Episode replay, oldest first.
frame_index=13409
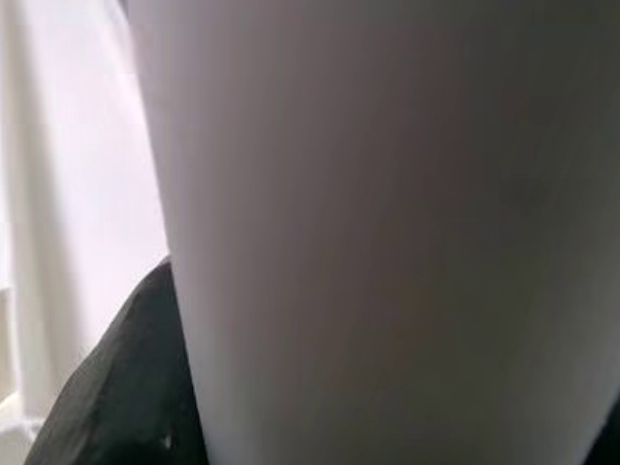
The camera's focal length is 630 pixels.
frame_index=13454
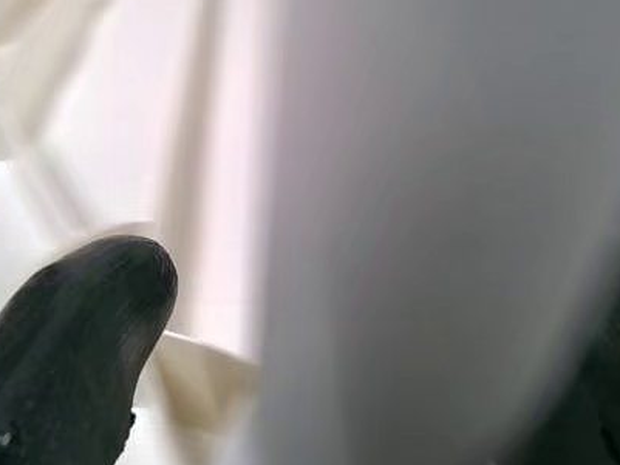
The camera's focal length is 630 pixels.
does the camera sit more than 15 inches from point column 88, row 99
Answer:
no
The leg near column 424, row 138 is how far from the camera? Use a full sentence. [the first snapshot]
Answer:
Judging by eye, the leg near column 424, row 138 is 1.8 inches from the camera.
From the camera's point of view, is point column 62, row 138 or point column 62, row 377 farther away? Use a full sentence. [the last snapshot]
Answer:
Of point column 62, row 377 and point column 62, row 138, the more distant from the viewpoint is point column 62, row 138.
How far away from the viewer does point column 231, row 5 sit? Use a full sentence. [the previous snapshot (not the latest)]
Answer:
The depth at point column 231, row 5 is 1.8 inches.
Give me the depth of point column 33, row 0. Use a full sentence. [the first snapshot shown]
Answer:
The camera is separated from point column 33, row 0 by 12.6 inches.
